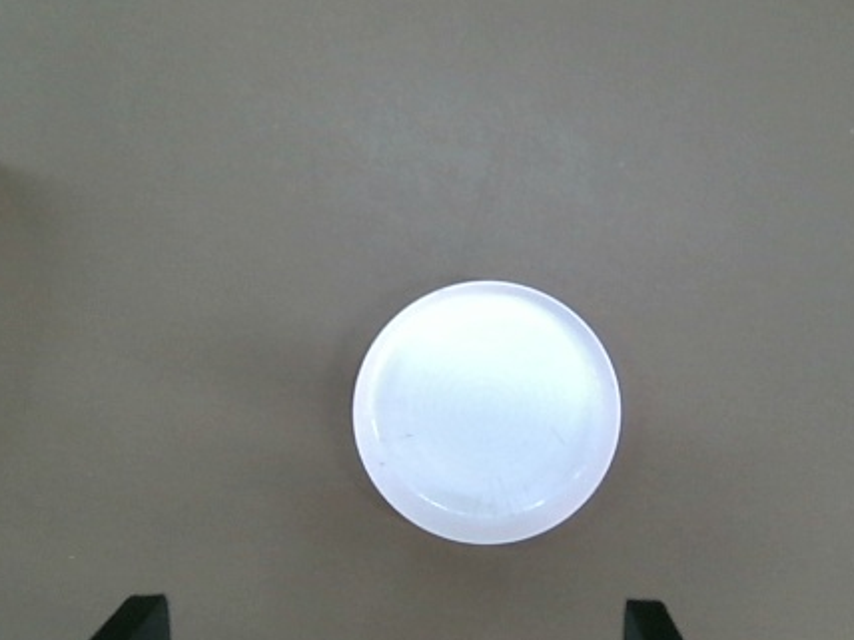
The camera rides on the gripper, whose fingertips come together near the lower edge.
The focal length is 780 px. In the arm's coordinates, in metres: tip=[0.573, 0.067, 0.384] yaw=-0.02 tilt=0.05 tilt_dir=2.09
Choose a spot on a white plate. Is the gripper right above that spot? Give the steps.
White plate: pixel (487, 389)
Going straight down, the gripper lands at: (449, 382)
Gap right in the picture ≈ 0.027 m
Gap up in the picture ≈ -0.004 m
Picture right, in the arm's axes = (cos(yaw), sin(yaw)) = (cos(-0.02), sin(-0.02)) = (1.000, -0.020)
Picture up, in the arm's axes = (-sin(yaw), cos(yaw)) = (0.020, 1.000)
Move = gap right × picture right + gap up × picture up = 0.027 × (1.000, -0.020) + (-0.004) × (0.020, 1.000) = (0.027, -0.005) m
New position = tip + move = (0.573, 0.067) + (0.027, -0.005) = (0.600, 0.062) m
Distance to move = √(0.027² + (-0.005)²) = 0.027 m
Lined up (within 0.02 m)? 0.027 ≥ 0.02, so no
